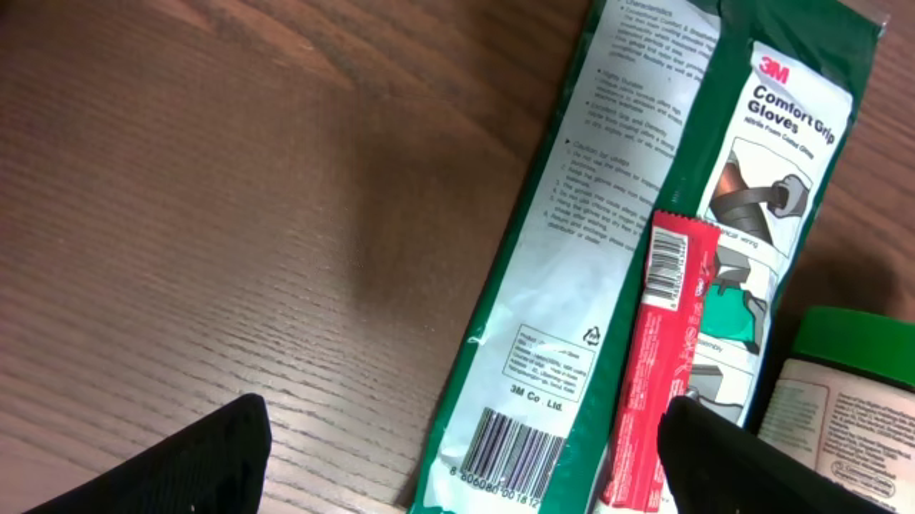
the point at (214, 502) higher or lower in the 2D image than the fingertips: Lower
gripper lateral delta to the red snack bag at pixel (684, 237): Right by 9.5 centimeters
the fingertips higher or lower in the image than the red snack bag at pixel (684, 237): Lower
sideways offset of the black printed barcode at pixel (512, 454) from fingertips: Right by 2.2 centimeters
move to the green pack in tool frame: Right by 11.0 centimeters, up by 4.9 centimeters and forward by 14.1 centimeters
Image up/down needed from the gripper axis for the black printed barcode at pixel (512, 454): Down
